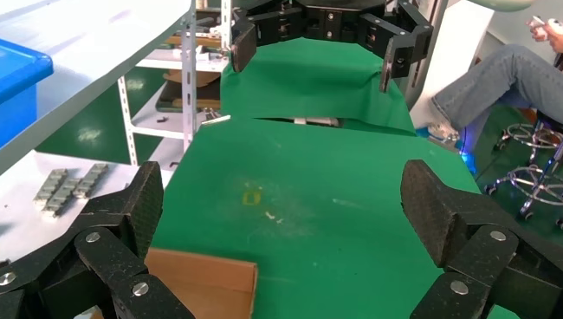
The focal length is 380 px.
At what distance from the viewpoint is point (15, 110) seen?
0.999ft

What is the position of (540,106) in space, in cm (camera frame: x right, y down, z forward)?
(120.3, -25.0, 182.4)

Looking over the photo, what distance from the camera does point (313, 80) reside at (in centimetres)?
142.9

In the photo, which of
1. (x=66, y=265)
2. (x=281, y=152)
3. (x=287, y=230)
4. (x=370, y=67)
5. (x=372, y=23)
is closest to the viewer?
(x=66, y=265)

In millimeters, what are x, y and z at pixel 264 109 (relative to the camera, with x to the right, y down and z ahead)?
(-69, -197, 1481)

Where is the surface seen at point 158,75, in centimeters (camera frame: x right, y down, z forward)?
(-97.3, -66.3, 290.3)

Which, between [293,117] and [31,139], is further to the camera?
[293,117]

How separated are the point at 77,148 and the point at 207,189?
1706 mm

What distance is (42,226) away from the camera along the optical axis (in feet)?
2.46

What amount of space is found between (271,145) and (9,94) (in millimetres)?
613

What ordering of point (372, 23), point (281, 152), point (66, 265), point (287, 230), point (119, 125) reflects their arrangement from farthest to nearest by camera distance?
point (119, 125) > point (281, 152) > point (287, 230) > point (372, 23) > point (66, 265)

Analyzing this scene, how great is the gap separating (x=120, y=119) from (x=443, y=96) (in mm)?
1889

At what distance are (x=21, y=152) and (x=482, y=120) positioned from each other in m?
2.21

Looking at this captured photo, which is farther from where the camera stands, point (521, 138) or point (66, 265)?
point (521, 138)

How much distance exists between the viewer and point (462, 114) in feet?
6.33

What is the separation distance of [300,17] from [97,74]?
263mm

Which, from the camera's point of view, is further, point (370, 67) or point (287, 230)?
point (370, 67)

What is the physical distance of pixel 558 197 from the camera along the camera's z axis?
220.2 cm

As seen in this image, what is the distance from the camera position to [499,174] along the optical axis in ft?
8.15

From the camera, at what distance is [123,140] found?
7.160 ft

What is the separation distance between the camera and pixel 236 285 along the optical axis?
1.788ft

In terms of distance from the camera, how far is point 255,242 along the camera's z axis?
0.63 meters

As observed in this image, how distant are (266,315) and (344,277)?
0.14 meters
